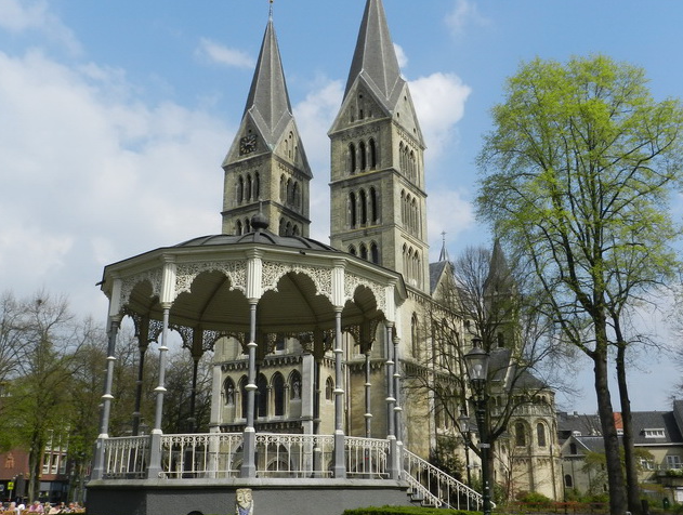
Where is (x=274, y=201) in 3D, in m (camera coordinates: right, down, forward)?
(-6.57, -5.46, 65.18)

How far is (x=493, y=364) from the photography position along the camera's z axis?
196ft

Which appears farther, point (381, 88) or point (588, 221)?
point (381, 88)

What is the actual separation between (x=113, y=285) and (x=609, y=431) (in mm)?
17124

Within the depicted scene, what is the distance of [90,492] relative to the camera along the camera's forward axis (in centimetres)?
1491

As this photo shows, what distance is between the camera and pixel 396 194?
57.8m

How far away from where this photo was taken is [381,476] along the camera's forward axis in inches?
638

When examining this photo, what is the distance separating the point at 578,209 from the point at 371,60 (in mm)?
44876

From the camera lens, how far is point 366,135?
61.7m

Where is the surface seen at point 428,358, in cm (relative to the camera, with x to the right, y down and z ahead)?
(579, 677, 4426)

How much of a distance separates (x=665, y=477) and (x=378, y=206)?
124 ft

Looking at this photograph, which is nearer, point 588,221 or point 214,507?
point 214,507

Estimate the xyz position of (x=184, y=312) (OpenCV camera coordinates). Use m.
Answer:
(-4.73, 1.65, 19.99)

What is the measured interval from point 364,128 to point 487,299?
96.4 feet

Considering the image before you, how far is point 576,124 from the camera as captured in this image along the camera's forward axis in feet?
80.9

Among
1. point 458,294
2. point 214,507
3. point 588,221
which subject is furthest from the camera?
point 458,294

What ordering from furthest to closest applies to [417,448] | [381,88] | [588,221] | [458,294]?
[381,88]
[417,448]
[458,294]
[588,221]

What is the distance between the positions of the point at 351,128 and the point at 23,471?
47.3 metres

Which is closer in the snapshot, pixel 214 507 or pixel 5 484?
pixel 214 507

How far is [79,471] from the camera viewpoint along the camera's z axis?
157 feet

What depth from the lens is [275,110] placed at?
7086 centimetres

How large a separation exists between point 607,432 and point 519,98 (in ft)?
42.1

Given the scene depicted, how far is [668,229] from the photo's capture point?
22870mm
